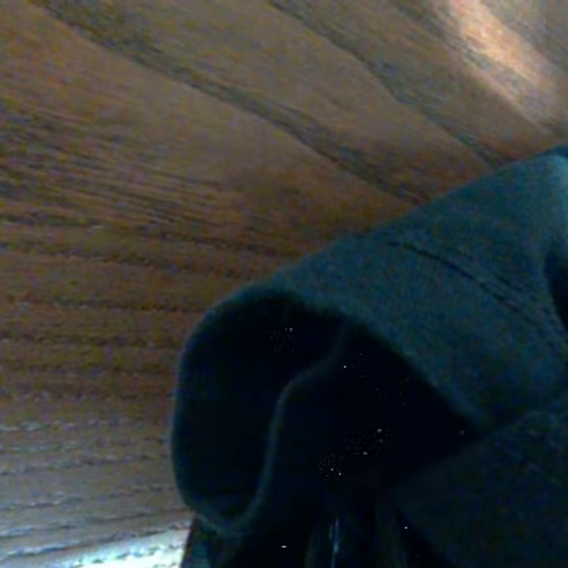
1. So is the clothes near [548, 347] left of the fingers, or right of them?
Right.
